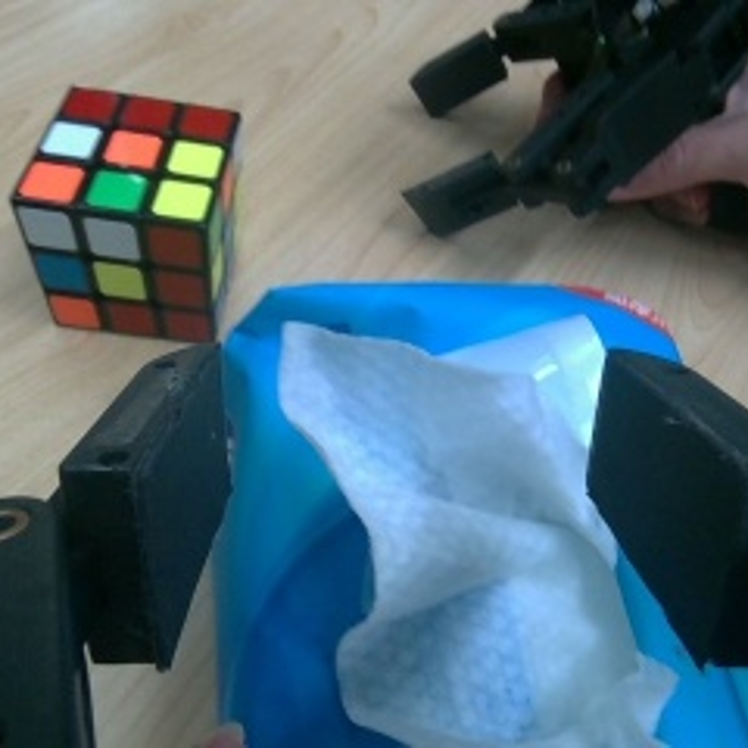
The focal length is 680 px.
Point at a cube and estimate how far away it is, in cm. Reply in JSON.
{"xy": [132, 213], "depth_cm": 18.8}
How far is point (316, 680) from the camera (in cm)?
12.1
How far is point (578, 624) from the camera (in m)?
0.128
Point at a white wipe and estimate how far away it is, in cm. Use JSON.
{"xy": [469, 515], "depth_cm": 12.4}
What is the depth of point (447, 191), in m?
0.255
